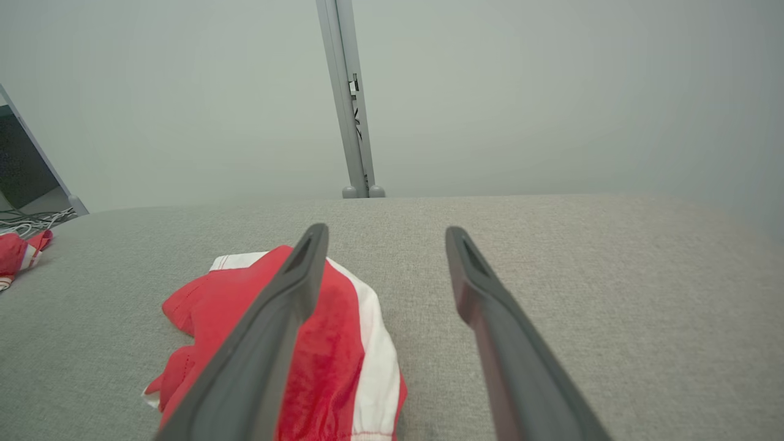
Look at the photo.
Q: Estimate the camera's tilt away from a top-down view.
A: 58 degrees.
